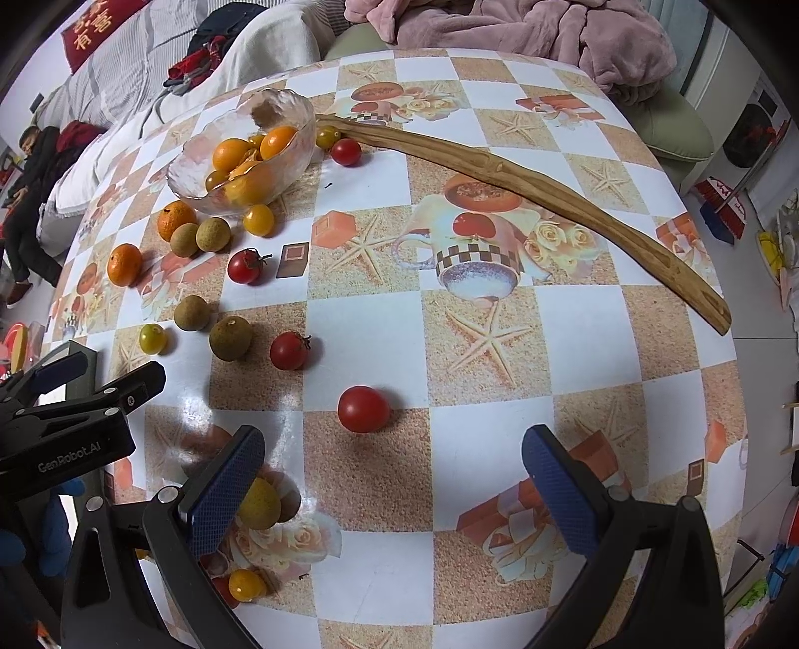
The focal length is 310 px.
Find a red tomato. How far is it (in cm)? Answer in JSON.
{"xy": [364, 411], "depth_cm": 13.5}
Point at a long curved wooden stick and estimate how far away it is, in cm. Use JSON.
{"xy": [475, 163], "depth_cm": 18.2}
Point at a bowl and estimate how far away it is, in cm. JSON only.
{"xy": [270, 109], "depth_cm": 19.9}
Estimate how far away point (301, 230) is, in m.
0.19
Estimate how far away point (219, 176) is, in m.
0.20
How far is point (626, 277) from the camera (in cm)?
15.7
